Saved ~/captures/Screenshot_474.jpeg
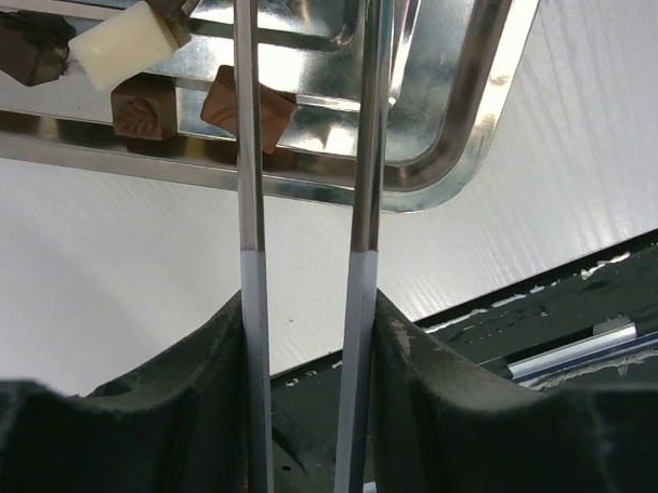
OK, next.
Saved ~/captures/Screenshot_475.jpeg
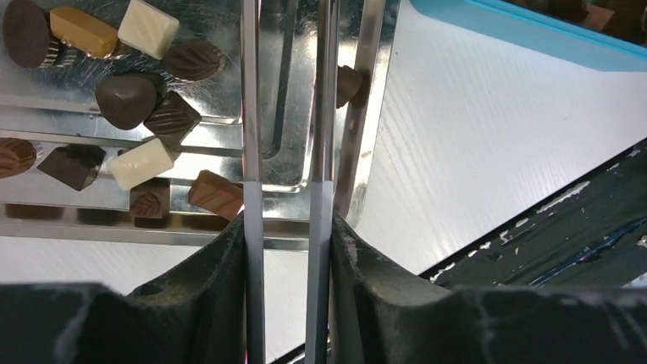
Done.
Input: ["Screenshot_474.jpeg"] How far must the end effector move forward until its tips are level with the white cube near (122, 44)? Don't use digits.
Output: eight centimetres
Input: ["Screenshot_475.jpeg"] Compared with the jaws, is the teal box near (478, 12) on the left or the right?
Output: right
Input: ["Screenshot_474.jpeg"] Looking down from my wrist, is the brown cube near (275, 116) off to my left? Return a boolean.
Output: true
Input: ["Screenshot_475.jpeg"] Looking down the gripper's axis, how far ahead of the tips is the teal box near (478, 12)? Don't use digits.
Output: eleven centimetres
